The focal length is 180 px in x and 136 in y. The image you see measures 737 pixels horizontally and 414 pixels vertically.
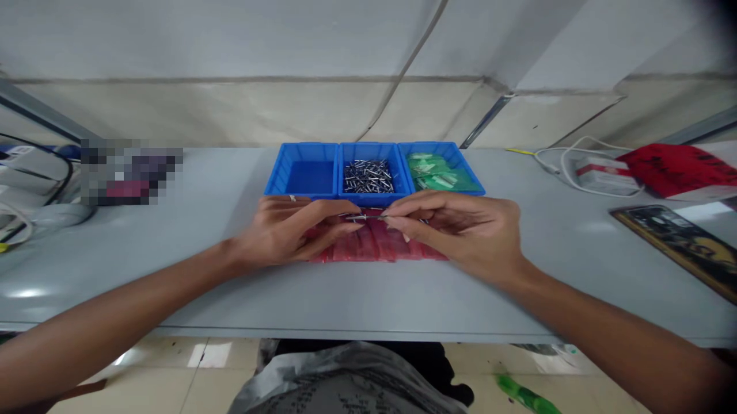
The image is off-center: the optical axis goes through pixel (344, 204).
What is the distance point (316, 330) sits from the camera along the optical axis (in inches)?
7.97

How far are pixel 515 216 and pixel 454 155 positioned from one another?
0.706 ft

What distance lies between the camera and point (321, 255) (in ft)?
0.716

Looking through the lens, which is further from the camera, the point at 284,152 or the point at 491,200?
the point at 284,152

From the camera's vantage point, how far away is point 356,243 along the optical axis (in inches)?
9.04

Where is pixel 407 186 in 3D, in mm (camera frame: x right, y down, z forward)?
(88, -34, 252)

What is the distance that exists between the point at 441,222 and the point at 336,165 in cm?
17.8

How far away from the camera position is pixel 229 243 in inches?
7.45

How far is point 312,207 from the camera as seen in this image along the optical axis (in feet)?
0.425

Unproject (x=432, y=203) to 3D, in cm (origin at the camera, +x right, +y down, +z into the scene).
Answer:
(6.9, -0.2, 14.2)

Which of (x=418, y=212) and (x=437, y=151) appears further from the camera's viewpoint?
(x=437, y=151)

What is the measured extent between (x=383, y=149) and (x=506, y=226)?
0.247m

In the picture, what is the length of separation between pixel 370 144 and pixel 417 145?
0.082 m

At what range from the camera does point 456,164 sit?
294mm

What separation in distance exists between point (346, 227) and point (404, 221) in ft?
0.162

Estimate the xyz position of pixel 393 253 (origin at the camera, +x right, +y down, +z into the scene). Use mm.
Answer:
(59, 77, 220)

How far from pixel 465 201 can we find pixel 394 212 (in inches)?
2.07

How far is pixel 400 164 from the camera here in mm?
279

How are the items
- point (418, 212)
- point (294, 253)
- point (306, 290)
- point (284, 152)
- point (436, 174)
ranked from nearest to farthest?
point (294, 253)
point (418, 212)
point (306, 290)
point (436, 174)
point (284, 152)

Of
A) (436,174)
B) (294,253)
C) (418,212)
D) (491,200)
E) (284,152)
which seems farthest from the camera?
(284,152)

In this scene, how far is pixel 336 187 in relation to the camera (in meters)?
0.249

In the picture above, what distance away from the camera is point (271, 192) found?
25.1 cm

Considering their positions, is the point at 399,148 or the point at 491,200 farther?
the point at 399,148
